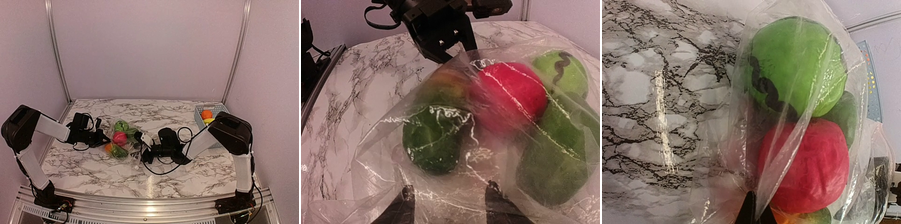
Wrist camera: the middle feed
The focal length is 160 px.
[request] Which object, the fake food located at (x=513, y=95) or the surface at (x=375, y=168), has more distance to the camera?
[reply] the surface at (x=375, y=168)
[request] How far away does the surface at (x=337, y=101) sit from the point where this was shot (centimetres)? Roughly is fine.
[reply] about 23 centimetres
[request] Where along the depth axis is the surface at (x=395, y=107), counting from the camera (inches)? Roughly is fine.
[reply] about 8 inches
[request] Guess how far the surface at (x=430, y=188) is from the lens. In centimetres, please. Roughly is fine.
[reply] about 13 centimetres
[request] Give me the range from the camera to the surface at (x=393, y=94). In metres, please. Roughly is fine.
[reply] about 0.23 metres
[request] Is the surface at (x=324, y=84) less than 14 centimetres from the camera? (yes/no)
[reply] no
